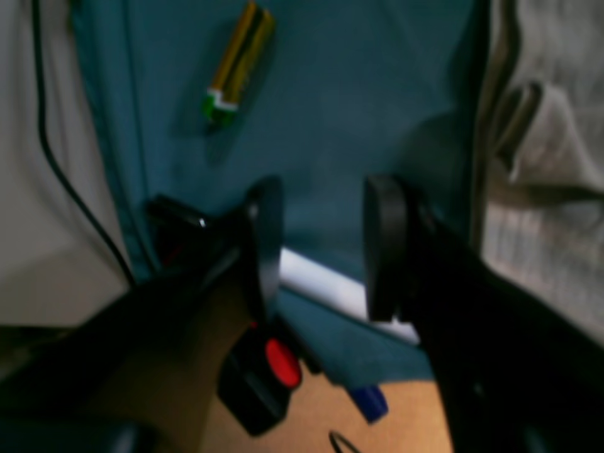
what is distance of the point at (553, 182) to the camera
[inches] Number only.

5.4

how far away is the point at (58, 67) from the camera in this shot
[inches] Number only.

6.9

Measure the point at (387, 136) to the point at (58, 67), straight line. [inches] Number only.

6.4

